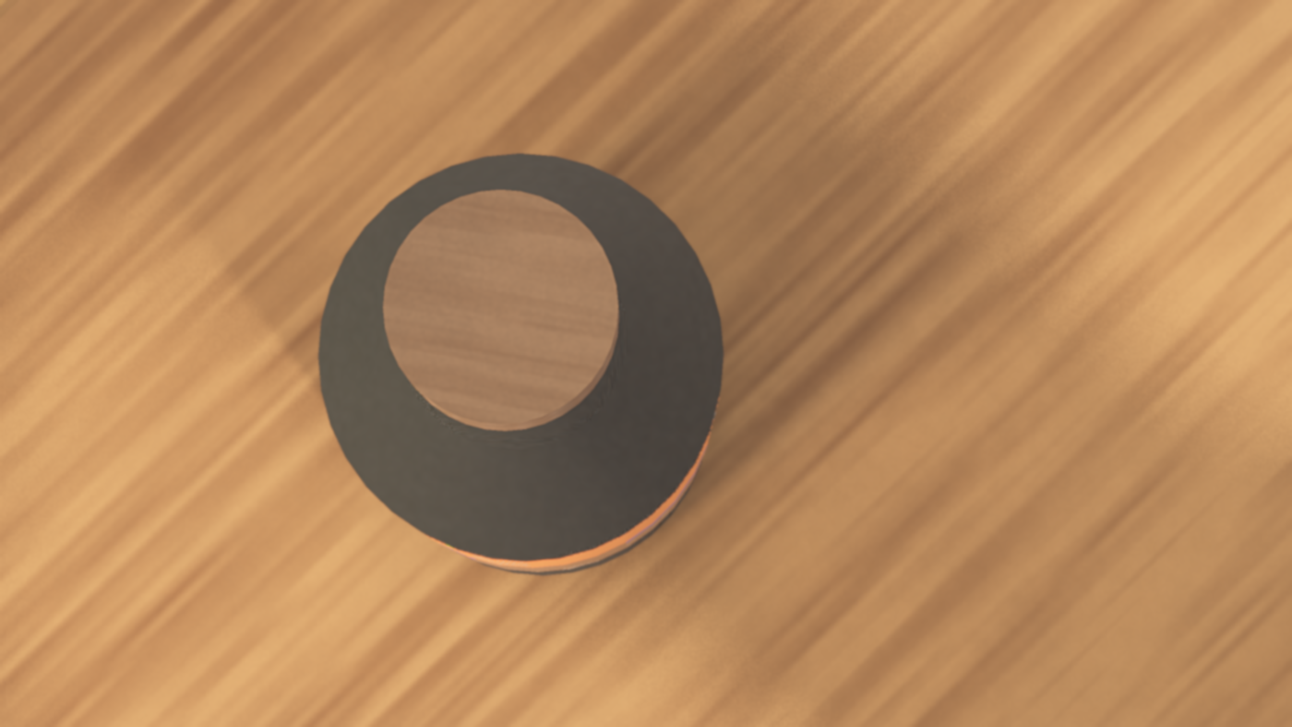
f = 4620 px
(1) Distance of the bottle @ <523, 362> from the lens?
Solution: Close to 59.0 cm.
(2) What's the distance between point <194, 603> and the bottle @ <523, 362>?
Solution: The distance is about 24.2 cm.
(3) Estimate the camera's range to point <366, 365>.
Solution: Depth: 65.9 cm.
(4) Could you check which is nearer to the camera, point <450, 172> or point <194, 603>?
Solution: Point <450, 172> is in front.
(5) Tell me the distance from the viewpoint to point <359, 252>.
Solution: About 67.8 cm from the camera.
